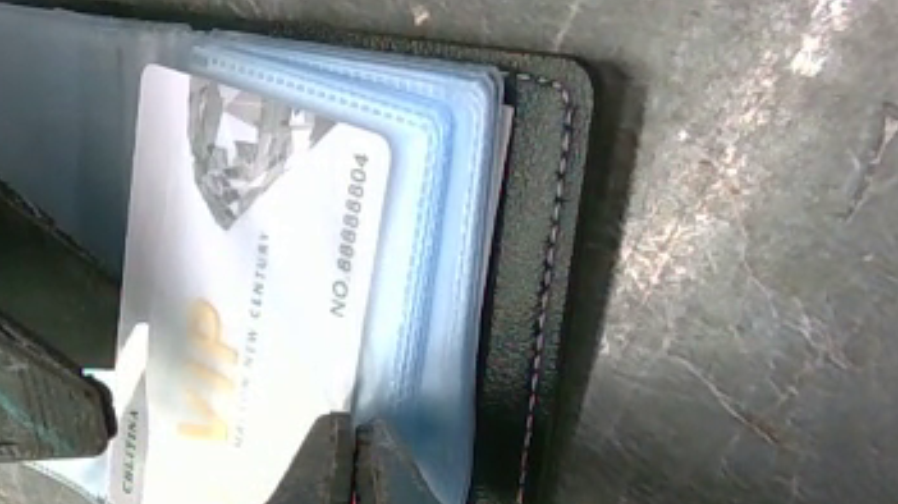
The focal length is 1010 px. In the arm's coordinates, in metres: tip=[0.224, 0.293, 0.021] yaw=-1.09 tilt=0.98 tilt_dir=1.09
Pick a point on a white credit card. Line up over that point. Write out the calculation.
White credit card: at (254, 213)
Going straight down, the gripper lands at: (401, 424)
Offset right in the image: about -0.019 m
Offset up in the image: about 0.033 m
Image right, in the arm's axes = (cos(yaw), sin(yaw)) = (cos(-1.09), sin(-1.09)) = (0.462, -0.887)
Image up, in the arm's axes = (-sin(yaw), cos(yaw)) = (0.887, 0.462)
Move = offset right * image right + offset up * image up = -0.019 * (0.462, -0.887) + 0.033 * (0.887, 0.462) = (0.020, 0.032) m
Goal = tip + move = (0.224, 0.293) + (0.020, 0.032) = (0.244, 0.325) m
Distance to move = sqrt(0.020^2 + 0.032^2) = 0.038 m
Lined up already (within 0.02 m)? 0.038 >= 0.02, so no
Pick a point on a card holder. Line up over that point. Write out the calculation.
Card holder: at (551, 88)
Going straight down, the gripper lands at: (401, 424)
Offset right in the image: about 0.030 m
Offset up in the image: about 0.050 m
Image right, in the arm's axes = (cos(yaw), sin(yaw)) = (cos(-1.09), sin(-1.09)) = (0.462, -0.887)
Image up, in the arm's axes = (-sin(yaw), cos(yaw)) = (0.887, 0.462)
Move = offset right * image right + offset up * image up = 0.030 * (0.462, -0.887) + 0.050 * (0.887, 0.462) = (0.058, -0.004) m
Goal = tip + move = (0.224, 0.293) + (0.058, -0.004) = (0.282, 0.289) m
Distance to move = sqrt(0.058^2 + (-0.004)^2) = 0.058 m
Lined up already (within 0.02 m)? 0.058 >= 0.02, so no
